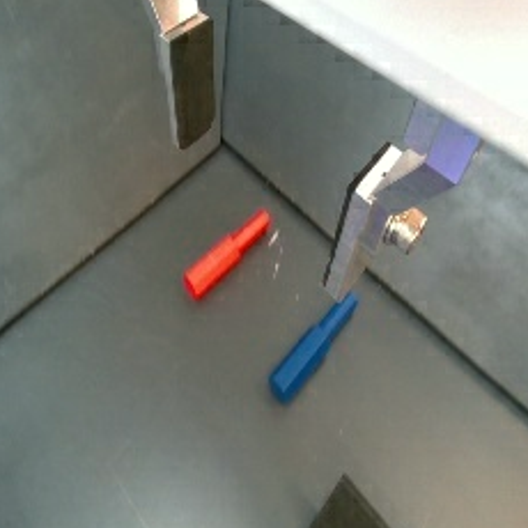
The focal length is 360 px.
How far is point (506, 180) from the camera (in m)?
0.296
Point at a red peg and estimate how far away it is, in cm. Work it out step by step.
Position in the image: (230, 258)
Opposite edges: (188, 290), (266, 212)
Size in the image = √((266 − 188)² + (290 − 212)²) = 110 px
Actual size ≈ 10.2 cm
Distance = focal length × actual size / size in the image = 360 × 10.2 / 110 = 33.4 cm
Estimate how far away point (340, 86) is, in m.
0.365
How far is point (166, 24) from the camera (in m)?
0.137
